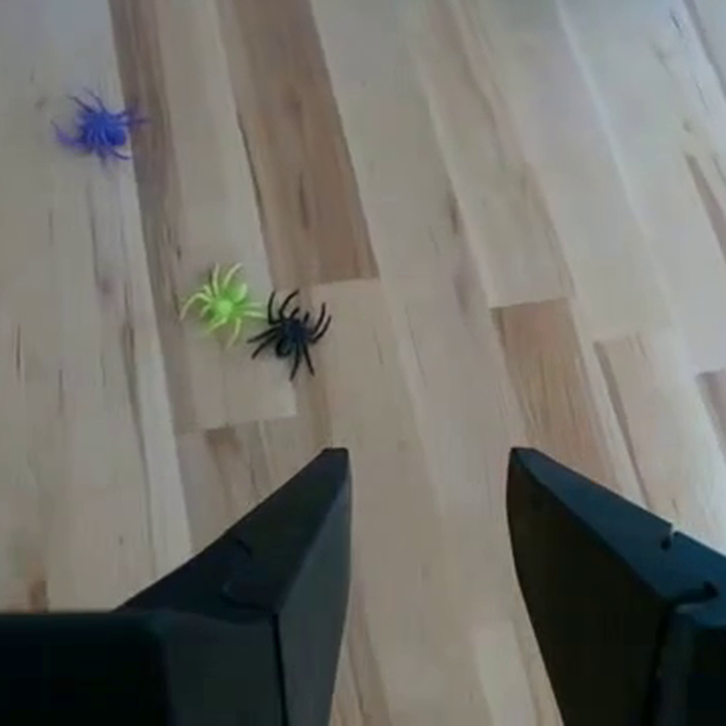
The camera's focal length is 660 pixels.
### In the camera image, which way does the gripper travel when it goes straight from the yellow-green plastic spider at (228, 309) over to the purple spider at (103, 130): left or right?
Left

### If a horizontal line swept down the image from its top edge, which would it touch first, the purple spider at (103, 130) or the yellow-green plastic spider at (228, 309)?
The purple spider

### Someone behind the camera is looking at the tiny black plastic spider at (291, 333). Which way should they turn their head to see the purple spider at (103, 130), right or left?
Left

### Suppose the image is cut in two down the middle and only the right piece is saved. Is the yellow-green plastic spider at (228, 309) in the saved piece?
No

